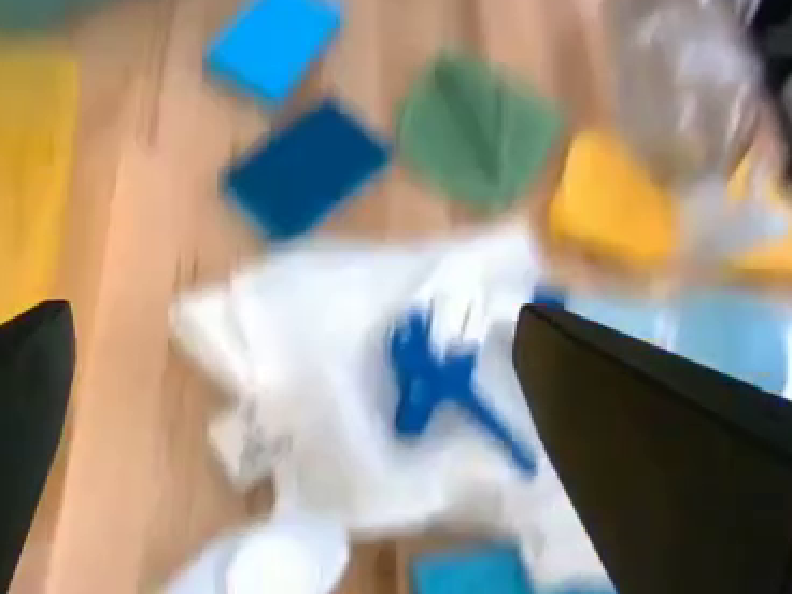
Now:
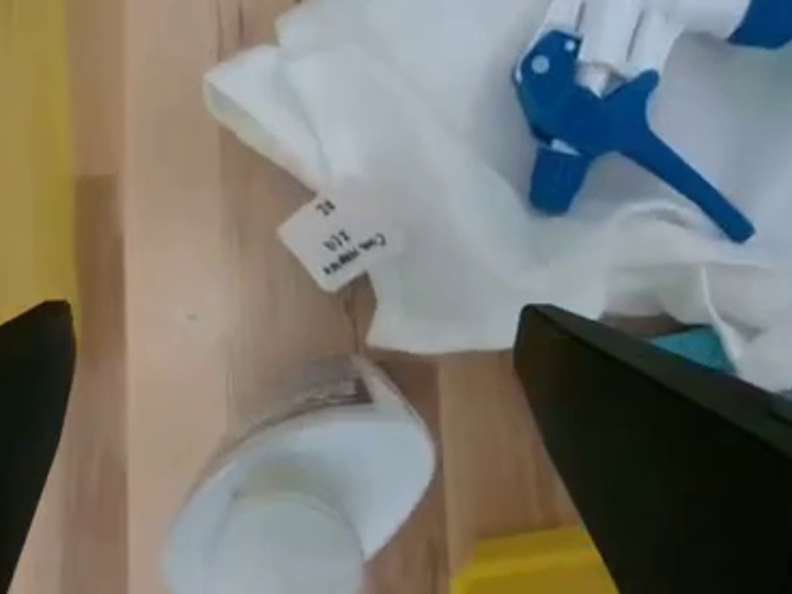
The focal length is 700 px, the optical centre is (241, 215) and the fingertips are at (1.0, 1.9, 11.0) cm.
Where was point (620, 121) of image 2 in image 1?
[454, 384]
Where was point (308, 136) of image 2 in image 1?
[244, 358]
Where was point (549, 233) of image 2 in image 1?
[406, 452]
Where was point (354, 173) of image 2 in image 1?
[275, 389]
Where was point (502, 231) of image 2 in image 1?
[375, 446]
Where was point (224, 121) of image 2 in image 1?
[182, 338]
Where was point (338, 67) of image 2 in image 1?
[271, 312]
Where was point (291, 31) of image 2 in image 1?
[239, 281]
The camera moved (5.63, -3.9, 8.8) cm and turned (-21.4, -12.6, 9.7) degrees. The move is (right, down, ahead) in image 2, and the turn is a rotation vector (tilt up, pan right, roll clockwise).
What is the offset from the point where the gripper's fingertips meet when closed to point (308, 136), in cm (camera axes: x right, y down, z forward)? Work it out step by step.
Match in image 1: (244, 358)
Lens distortion: small
With the camera's turn undone = (244, 358) rotated by (21.4, 12.6, -9.7) degrees = (404, 78)
Disparity in x = 404 - 308 = 96 px
Pixels from centre = 404 - 241 = 163 px
Depth = (focal length * move right - pixels from centre * move ahead) / disparity = (700 * 5.63 - 163 * 8.8) / 96 = (3941 - 1434.4) / 96 = 2506.6 / 96 = 26.1 cm
Right of the camera = (x - centre x) * depth / focal length = (308 - 241) * 26.1 / 700 = 2.5 cm
Down from the camera = (y - centre y) * depth / focal length = (136 - 215) * 26.1 / 700 = -2.9 cm
Offset = (right, down, depth) - fingertips = (2.5, -2.9, 26.1) - (1.0, 1.9, 11.0) = (1.5, -4.8, 15.1) cm
Would closing now pinch that exact spot? no
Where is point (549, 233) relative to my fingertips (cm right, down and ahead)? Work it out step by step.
Match in image 1: (406, 452)
Lens distortion: small
With the camera's turn undone = (406, 452) rotated by (21.4, 12.6, -9.7) degrees = (586, 145)
Disparity in y = 145 - 233 = -88 px
Pixels from centre = 145 - 215 = -70 px
Depth = (focal length * move down - pixels from centre * move ahead) / disparity = (700 * (-3.9) - (-70) * 8.8) / (-88) = (-2730 - (-616)) / (-88) = -2114 / (-88) = 24.0 cm
Right of the camera = (x - centre x) * depth / focal length = (549 - 241) * 24.0 / 700 = 10.6 cm
Down from the camera = (y - centre y) * depth / focal length = (233 - 215) * 24.0 / 700 = 0.6 cm
Offset = (right, down, depth) - fingertips = (10.6, 0.6, 24.0) - (1.0, 1.9, 11.0) = (9.6, -1.3, 13.0) cm
Would closing now pinch that exact spot? no
